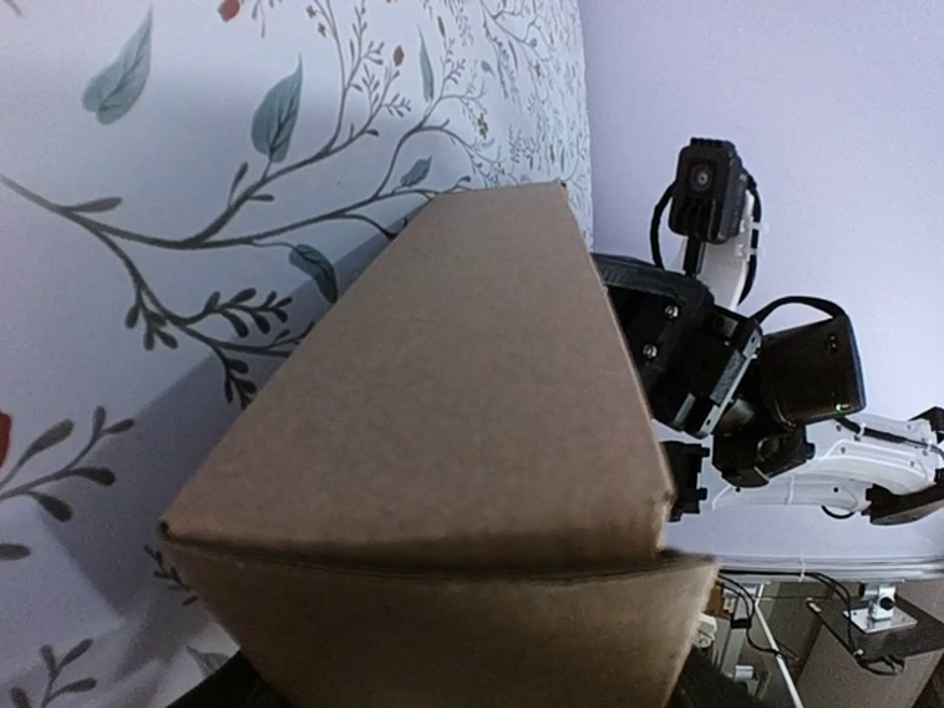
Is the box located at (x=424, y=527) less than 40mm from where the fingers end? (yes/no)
no
